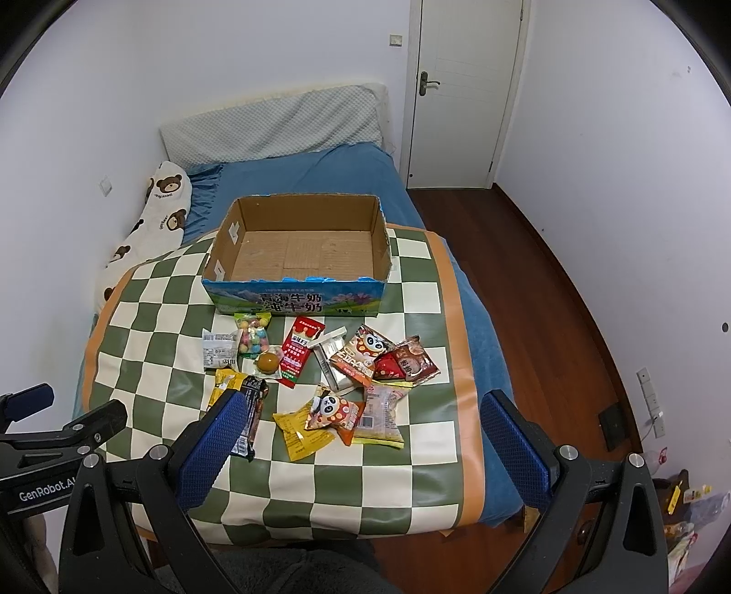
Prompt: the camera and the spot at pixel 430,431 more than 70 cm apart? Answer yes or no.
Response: no

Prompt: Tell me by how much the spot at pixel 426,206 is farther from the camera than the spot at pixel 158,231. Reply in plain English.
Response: The gap is 80 cm.

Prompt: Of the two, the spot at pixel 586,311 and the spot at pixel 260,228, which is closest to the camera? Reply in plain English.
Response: The spot at pixel 260,228 is closer to the camera.

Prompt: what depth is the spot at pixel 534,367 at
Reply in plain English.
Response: Maybe 123 cm.

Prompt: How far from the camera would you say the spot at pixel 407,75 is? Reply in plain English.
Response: Looks like 134 cm.

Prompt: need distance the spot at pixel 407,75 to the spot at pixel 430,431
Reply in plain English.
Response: Around 191 cm.

